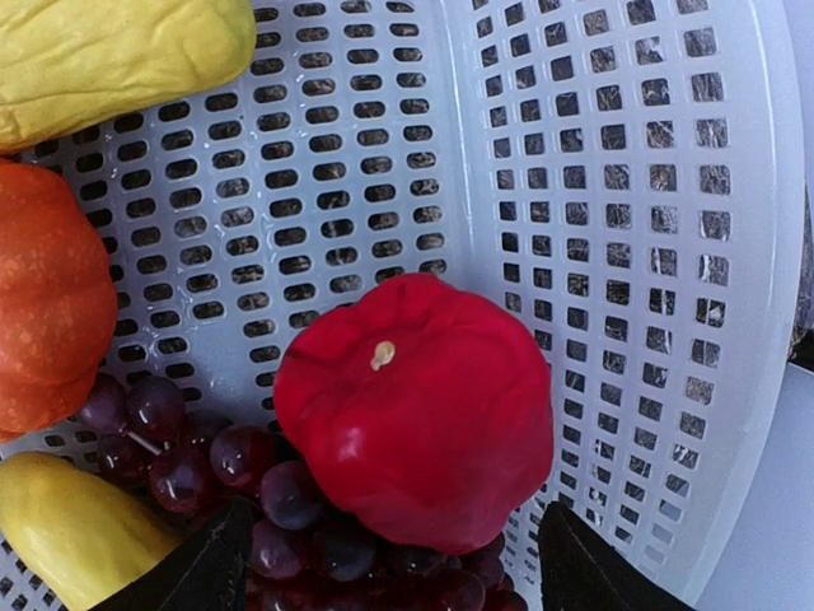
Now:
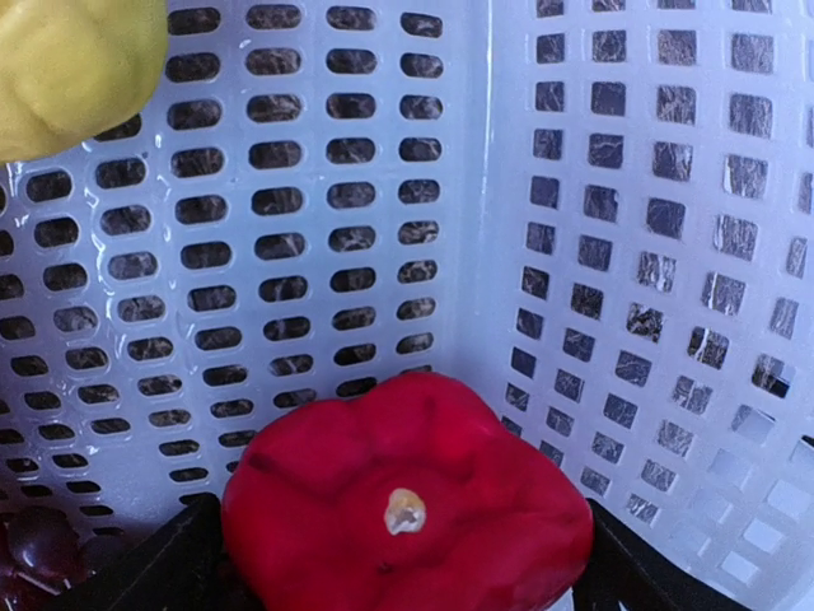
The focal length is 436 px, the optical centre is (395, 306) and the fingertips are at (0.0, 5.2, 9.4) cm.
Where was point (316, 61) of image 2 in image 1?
[341, 58]
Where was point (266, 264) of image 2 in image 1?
[321, 183]
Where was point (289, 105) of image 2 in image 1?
[327, 87]
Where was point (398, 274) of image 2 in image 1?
[411, 189]
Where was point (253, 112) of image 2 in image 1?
[306, 91]
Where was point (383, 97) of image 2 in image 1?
[385, 76]
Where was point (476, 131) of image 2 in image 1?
[449, 91]
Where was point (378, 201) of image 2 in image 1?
[390, 139]
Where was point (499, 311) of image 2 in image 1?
[485, 209]
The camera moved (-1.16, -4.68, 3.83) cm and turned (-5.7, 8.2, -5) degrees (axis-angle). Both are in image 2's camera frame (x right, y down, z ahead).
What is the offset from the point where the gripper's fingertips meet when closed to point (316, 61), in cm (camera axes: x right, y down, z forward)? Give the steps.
Match in image 1: (341, 58)
Lens distortion: too large to triangulate
Estimated depth ≈ 7.6 cm
Right of the camera ≈ -1.6 cm
Down from the camera ≈ -4.9 cm
Offset = (right, down, depth) - fingertips = (-1.6, -4.9, 7.6) - (0.0, 5.2, 9.4) = (-1.6, -10.1, -1.8) cm
Between the fingers? no
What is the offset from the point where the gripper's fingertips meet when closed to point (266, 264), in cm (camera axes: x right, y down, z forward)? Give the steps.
Match in image 1: (321, 183)
Lens distortion: small
Corrected for the turn = (321, 183) rotated by (5.7, -8.2, 5) degrees = (265, 120)
Disparity in y = 120 - 264 = -144 px
Pixels from centre = 120 - 306 = -186 px
Depth = (focal length * move down - pixels from centre * move ahead) / disparity = (436 * (-4.68) - (-186) * 3.83) / (-144) = (-2040.48 - (-712.38)) / (-144) = -1328.1 / (-144) = 9.2 cm
Right of the camera = (x - centre x) * depth / focal length = (266 - 395) * 9.2 / 436 = -2.7 cm
Down from the camera = (y - centre y) * depth / focal length = (264 - 306) * 9.2 / 436 = -0.9 cm
Offset = (right, down, depth) - fingertips = (-2.7, -0.9, 9.2) - (0.0, 5.2, 9.4) = (-2.7, -6.1, -0.2) cm
Between the fingers? no
